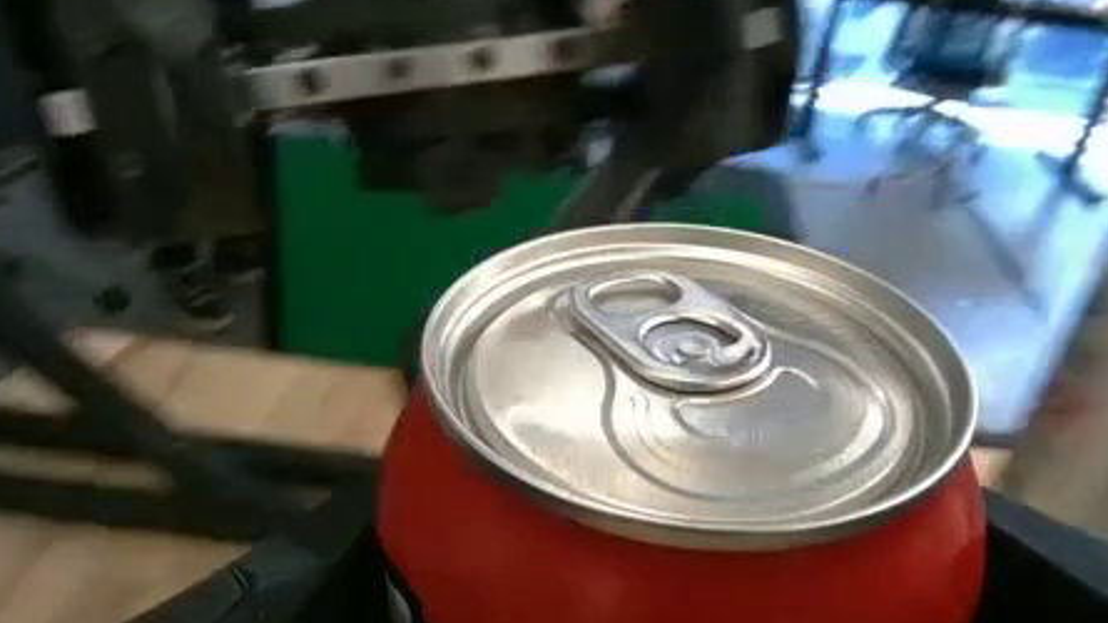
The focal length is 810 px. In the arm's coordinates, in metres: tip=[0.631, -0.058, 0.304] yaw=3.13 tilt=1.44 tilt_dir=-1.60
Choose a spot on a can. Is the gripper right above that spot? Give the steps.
Can: at (685, 527)
Spot straight below the gripper: (684, 505)
Error right in the image ≈ -0.008 m
Error up in the image ≈ -0.038 m
Image right, in the arm's axes = (cos(yaw), sin(yaw)) = (cos(3.13), sin(3.13)) = (-1.000, 0.012)
Image up, in the arm's axes = (-sin(yaw), cos(yaw)) = (-0.012, -1.000)
Move = error right × image right + error up × image up = -0.008 × (-1.000, 0.012) + (-0.038) × (-0.012, -1.000) = (0.008, 0.038) m
New position = tip + move = (0.631, -0.058) + (0.008, 0.038) = (0.639, -0.020) m
Length of the move = √(0.008² + 0.038²) = 0.039 m
Lined up (within 0.02 m)? 0.039 ≥ 0.02, so no
